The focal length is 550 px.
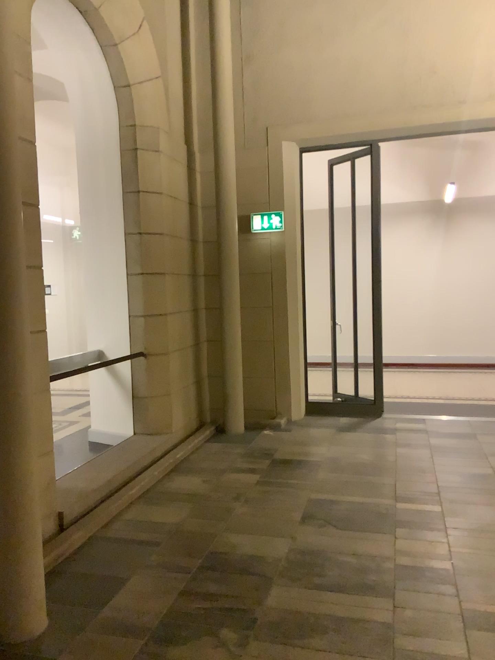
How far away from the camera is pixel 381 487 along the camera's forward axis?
13.3 ft

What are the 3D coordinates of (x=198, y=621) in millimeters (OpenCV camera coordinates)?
(-220, 1370, 2506)

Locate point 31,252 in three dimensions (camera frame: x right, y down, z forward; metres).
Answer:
(-0.96, -0.31, 2.43)

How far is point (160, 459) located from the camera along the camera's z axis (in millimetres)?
4758

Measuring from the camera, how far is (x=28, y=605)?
95.7 inches

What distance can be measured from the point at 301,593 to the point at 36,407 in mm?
1573

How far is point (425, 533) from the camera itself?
10.8ft

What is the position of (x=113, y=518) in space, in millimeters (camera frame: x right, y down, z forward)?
(-884, 1299, 3631)

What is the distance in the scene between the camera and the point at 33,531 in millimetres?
2445

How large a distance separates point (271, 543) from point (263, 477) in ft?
3.73

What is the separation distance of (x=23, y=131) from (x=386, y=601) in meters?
2.75

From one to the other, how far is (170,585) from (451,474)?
2444 mm

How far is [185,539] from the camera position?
11.0 feet

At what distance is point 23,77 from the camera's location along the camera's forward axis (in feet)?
7.84

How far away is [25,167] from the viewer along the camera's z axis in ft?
7.89

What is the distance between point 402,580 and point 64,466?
2.89 m

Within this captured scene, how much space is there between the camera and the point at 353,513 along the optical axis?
362 centimetres
